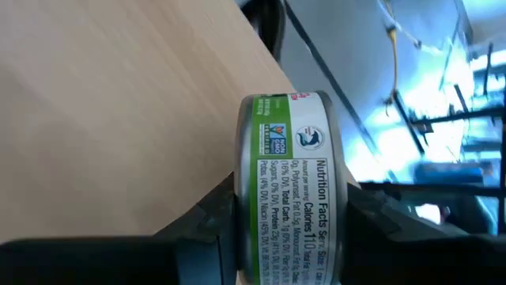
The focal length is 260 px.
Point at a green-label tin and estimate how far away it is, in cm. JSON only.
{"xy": [288, 186], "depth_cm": 8.0}
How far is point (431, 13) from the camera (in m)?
2.883
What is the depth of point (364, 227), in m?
0.066
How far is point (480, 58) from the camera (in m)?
3.081
